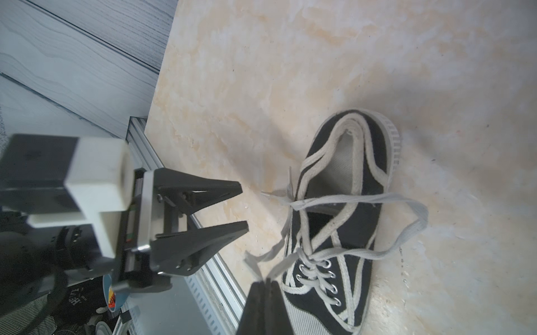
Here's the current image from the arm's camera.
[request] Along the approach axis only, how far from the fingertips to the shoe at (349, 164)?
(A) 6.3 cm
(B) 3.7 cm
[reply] (A)
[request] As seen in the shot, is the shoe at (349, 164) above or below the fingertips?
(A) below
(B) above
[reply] (B)
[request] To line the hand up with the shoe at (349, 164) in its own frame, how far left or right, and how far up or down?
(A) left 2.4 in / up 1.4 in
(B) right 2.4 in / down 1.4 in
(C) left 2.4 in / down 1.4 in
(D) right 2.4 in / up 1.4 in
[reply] (D)
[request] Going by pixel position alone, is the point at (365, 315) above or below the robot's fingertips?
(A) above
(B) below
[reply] (B)
